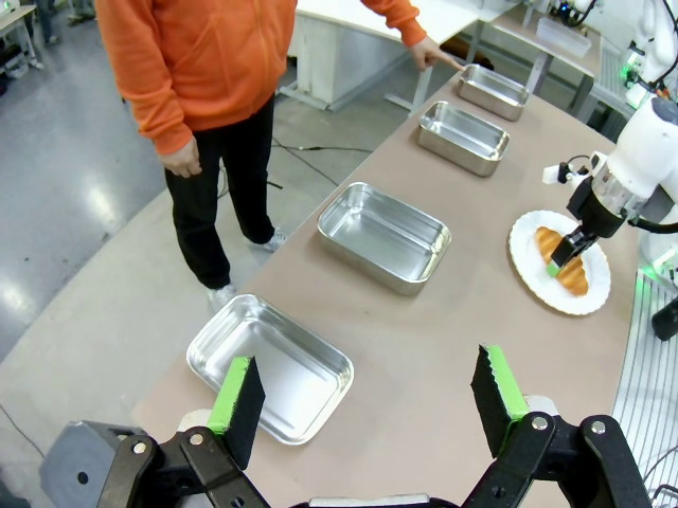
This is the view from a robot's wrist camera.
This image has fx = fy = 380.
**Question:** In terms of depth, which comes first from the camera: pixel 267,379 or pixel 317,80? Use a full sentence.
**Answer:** Checking pixel 267,379 against pixel 317,80, the one with less depth is pixel 267,379.

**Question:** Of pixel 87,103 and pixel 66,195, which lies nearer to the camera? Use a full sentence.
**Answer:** Between pixel 87,103 and pixel 66,195, the one more in the foreground is pixel 66,195.

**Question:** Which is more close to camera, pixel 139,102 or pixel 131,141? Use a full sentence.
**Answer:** Of pixel 139,102 and pixel 131,141, the camera is closer to pixel 139,102.

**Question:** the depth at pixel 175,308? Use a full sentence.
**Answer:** In this image, the depth of pixel 175,308 is roughly 1.48 m.

